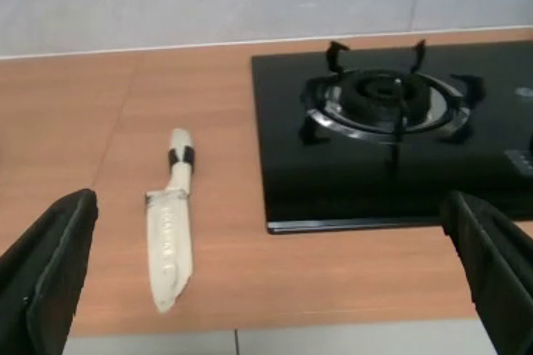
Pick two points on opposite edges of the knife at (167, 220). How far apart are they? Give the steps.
Physical size ≈ 4.3 cm
Opposite edges: (145, 220), (188, 221)
Size in the image = √((188 − 145)² + (221 − 220)²) = 43 px
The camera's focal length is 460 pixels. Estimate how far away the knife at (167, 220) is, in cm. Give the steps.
Depth = focal length × physical size ÷ size in the image = 460 × 4.3 ÷ 43 = 46.0 cm
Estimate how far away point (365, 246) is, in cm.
42.0
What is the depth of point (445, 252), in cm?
41.0
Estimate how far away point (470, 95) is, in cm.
59.5
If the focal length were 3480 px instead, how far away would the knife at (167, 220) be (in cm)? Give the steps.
Depth = focal length × physical size ÷ size in the image = 3480 × 4.3 ÷ 43 = 348.0 cm
